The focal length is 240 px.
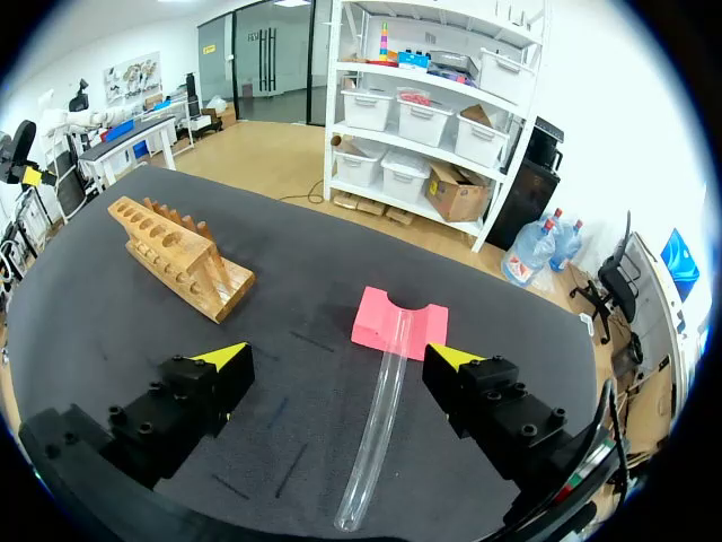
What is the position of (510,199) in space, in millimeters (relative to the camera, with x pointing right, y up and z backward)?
(1085, 422, -1264)

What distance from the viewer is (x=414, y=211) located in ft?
4.852

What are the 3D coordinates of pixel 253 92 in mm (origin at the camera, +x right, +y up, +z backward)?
(-1508, 2782, -2927)

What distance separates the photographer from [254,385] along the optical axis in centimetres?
18.0

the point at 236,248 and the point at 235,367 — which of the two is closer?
the point at 235,367

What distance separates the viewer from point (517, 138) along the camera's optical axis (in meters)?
1.146

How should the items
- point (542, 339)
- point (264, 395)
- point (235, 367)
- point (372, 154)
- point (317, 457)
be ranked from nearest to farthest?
point (235, 367) < point (317, 457) < point (264, 395) < point (542, 339) < point (372, 154)

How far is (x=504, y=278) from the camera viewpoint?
1.321 m

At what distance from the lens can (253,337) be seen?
0.698ft

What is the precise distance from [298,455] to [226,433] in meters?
0.065

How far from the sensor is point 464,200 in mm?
1271

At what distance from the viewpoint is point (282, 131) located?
287.4 centimetres

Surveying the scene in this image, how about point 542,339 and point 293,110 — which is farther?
point 293,110

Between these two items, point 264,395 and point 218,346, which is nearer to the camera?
point 264,395

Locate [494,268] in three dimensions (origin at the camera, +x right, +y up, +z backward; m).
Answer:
(0.998, -0.034, -1.384)

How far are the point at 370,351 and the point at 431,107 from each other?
125.0 cm

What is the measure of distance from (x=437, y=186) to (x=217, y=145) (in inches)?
110.47

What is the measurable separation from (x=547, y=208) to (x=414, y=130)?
3.587 feet

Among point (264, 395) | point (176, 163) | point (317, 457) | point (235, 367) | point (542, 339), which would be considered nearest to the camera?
point (235, 367)

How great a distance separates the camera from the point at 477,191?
48.55 inches

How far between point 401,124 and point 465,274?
1173 mm

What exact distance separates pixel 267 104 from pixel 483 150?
3.417 metres

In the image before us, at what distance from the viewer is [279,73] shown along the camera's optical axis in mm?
2599
